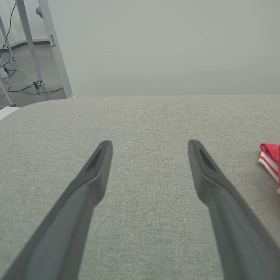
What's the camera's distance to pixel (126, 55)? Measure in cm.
about 59.6 centimeters

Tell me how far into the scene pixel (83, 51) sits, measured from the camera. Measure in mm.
about 607 millimeters

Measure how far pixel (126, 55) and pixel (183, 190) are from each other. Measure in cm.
about 51.3 centimeters

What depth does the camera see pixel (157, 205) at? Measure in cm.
about 20.1 centimeters

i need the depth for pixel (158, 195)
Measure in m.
about 0.210 meters

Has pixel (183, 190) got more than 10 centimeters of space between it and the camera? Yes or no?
yes

